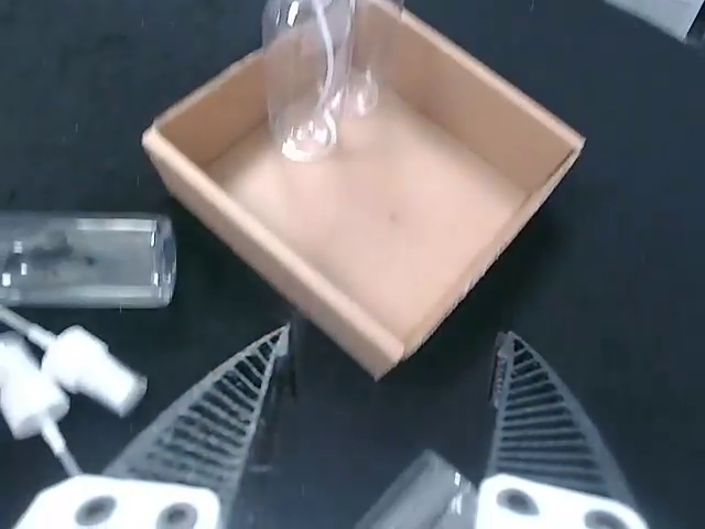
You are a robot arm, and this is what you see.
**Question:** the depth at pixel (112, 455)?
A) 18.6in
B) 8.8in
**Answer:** B) 8.8in

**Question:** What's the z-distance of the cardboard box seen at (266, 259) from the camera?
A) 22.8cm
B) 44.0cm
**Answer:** A) 22.8cm

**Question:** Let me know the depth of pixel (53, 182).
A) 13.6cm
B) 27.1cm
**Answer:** B) 27.1cm

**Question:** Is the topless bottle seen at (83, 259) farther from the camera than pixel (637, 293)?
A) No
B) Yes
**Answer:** A) No

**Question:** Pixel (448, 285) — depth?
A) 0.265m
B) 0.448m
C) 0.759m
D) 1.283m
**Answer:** A) 0.265m

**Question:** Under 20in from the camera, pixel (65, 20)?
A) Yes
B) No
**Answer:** A) Yes

